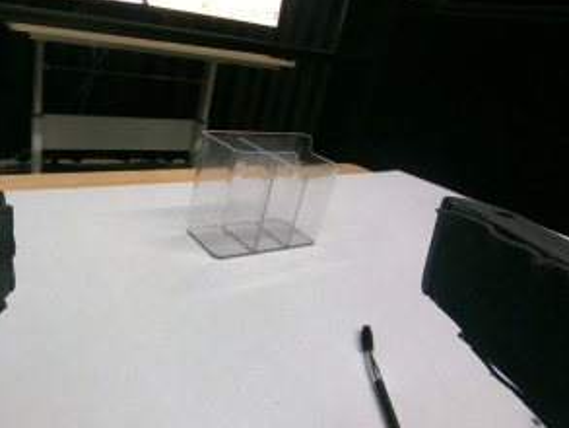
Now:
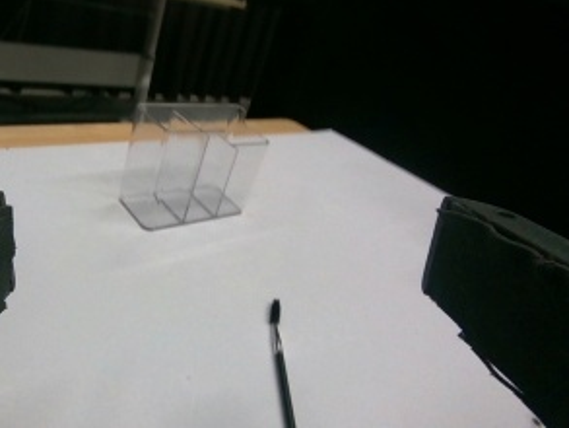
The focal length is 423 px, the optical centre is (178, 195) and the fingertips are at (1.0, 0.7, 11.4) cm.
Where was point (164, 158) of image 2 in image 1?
[229, 195]
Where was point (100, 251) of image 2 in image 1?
[170, 278]
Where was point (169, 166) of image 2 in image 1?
[236, 202]
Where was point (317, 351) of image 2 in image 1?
[422, 380]
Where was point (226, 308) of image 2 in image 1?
[310, 334]
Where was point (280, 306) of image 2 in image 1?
[372, 333]
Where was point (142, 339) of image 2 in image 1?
[221, 362]
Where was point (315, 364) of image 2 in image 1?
[423, 395]
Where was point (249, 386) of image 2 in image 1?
[348, 413]
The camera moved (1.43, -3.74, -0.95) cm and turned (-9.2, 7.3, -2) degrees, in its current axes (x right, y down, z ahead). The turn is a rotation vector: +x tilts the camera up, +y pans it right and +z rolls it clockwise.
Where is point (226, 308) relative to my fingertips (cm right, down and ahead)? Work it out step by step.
Match in image 1: (310, 334)
Lens distortion: small
Corrected for the turn = (310, 334) rotated by (9.2, -7.3, 2) degrees = (245, 262)
Disparity in y = 262 - 308 = -46 px
Pixels from centre = 262 - 195 = 67 px
Depth = (focal length * move down - pixels from centre * move ahead) / disparity = (423 * (-3.74) - 67 * (-0.95)) / (-46) = (-1582.02 - (-63.65)) / (-46) = -1518.37 / (-46) = 33.0 cm
Right of the camera = (x - centre x) * depth / focal length = (226 - 178) * 33.0 / 423 = 3.7 cm
Down from the camera = (y - centre y) * depth / focal length = (308 - 195) * 33.0 / 423 = 8.8 cm
From the fingertips = (right, down, depth) - fingertips = (3.7, 8.8, 33.0) - (1.0, 0.7, 11.4) = (2.7, 8.1, 21.6) cm
Would closing now pinch that exact spot? no
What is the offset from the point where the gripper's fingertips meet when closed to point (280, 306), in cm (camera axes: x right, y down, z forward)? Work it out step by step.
Match in image 1: (372, 333)
Lens distortion: small
Corrected for the turn = (372, 333) rotated by (9.2, -7.3, 2) degrees = (301, 262)
Disparity in y = 262 - 306 = -44 px
Pixels from centre = 262 - 195 = 67 px
Depth = (focal length * move down - pixels from centre * move ahead) / disparity = (423 * (-3.74) - 67 * (-0.95)) / (-44) = (-1582.02 - (-63.65)) / (-44) = -1518.37 / (-44) = 34.5 cm
Right of the camera = (x - centre x) * depth / focal length = (280 - 178) * 34.5 / 423 = 8.3 cm
Down from the camera = (y - centre y) * depth / focal length = (306 - 195) * 34.5 / 423 = 9.1 cm
From the fingertips = (right, down, depth) - fingertips = (8.3, 9.1, 34.5) - (1.0, 0.7, 11.4) = (7.3, 8.4, 23.1) cm
Would closing now pinch that exact spot? no
